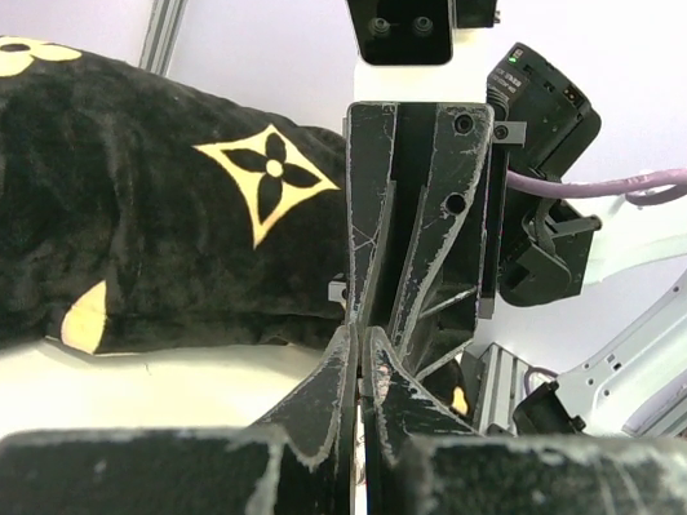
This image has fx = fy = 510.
**Report the depth value at the surface at column 38, row 32. (in cm) Roughly is fine. Spell it out.**
Sixty-seven centimetres.

**Report the depth value at the surface at column 478, row 381. (in cm) Roughly is fine. Spell it out.**
Seventy-five centimetres.

**Report the depth value at the surface at column 519, row 248. (in cm) Roughly is fine. Spell it out.**
Thirty-two centimetres.

**Report the depth value at the surface at column 331, row 417. (in cm) Roughly is fine. Spell it out.**
Eight centimetres.

**Report the depth value at the surface at column 27, row 420. (in cm) Roughly is fine. Spell it out.**
Forty centimetres.

